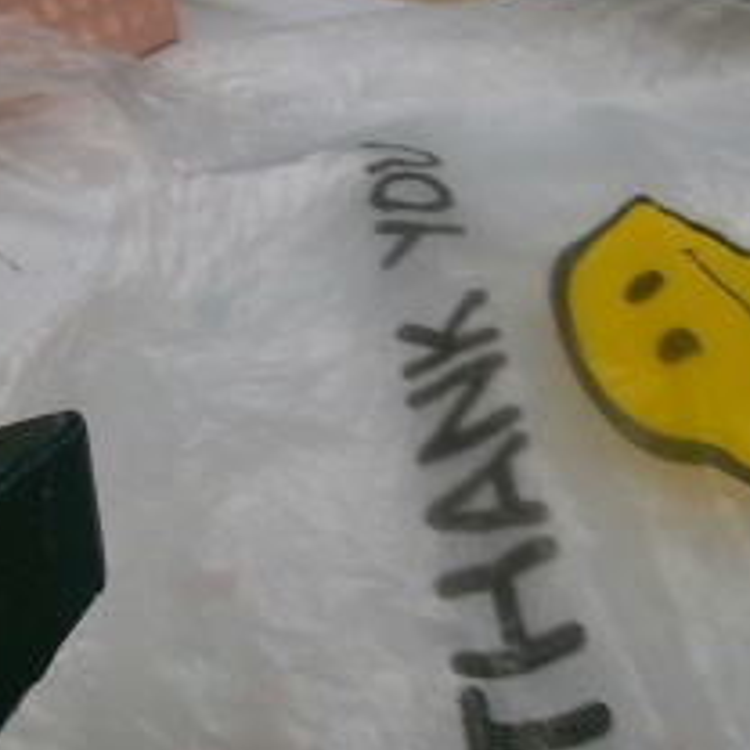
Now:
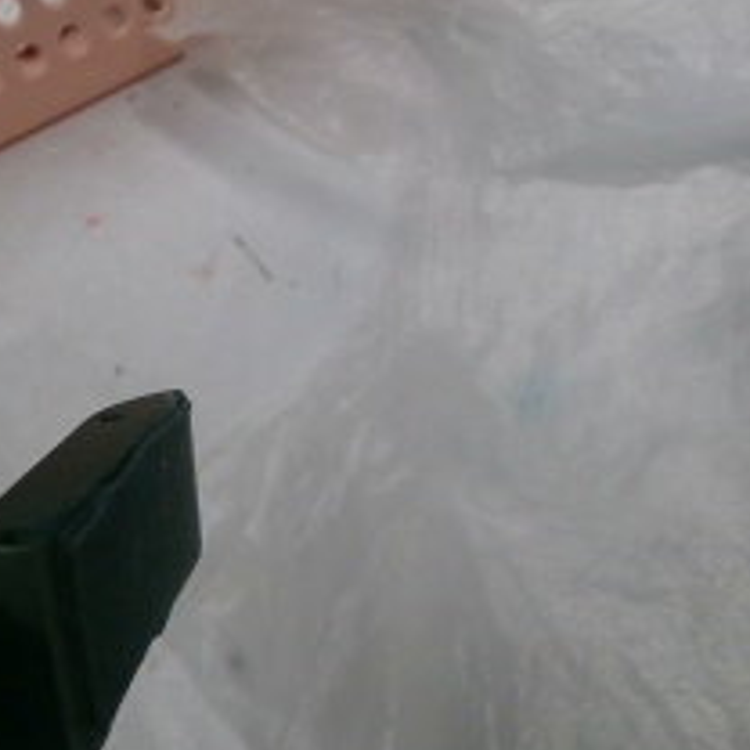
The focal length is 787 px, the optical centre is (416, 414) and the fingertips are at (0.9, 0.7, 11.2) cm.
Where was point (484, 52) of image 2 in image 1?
[172, 108]
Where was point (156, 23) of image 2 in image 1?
out of view
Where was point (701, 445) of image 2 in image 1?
[308, 297]
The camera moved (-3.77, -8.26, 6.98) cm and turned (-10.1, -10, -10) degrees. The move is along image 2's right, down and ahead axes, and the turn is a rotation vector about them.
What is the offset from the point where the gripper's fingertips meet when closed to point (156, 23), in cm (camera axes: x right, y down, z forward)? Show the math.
Same point in image 1: out of view, so can't triangulate
Depth by eye ≈ 25.3 cm
Right of the camera = (x − centre x) × depth ÷ focal length = (156 − 416) × 25.3 ÷ 787 = -8.4 cm
Down from the camera = (y − centre y) × depth ÷ focal length = (23 − 414) × 25.3 ÷ 787 = -12.6 cm
Offset = (right, down, depth) − fingertips = (-8.4, -12.6, 25.3) − (0.9, 0.7, 11.2) = (-9.3, -13.3, 14.1) cm
Between the fingers? no
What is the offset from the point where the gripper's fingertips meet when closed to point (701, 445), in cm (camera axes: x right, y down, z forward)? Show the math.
Same point in image 1: (308, 297)
Lens distortion: small
Corrected for the turn = (308, 297) rotated by (10.1, 10, 10) degrees = (479, 146)
Parallax in y = 146 − 445 = -299 px
Pixels from centre = 146 − 414 = -268 px
Depth = (focal length × move down − pixels from centre × move ahead) ÷ parallax = (787 × (-8.26) − (-268) × 6.98) ÷ (-299) = (-6500.62 − (-1870.64)) ÷ (-299) = -4629.98 ÷ (-299) = 15.5 cm
Right of the camera = (x − centre x) × depth ÷ focal length = (701 − 416) × 15.5 ÷ 787 = 5.6 cm
Down from the camera = (y − centre y) × depth ÷ focal length = (445 − 414) × 15.5 ÷ 787 = 0.6 cm
Offset = (right, down, depth) − fingertips = (5.6, 0.6, 15.5) − (0.9, 0.7, 11.2) = (4.7, -0.1, 4.3) cm
Between the fingers? no
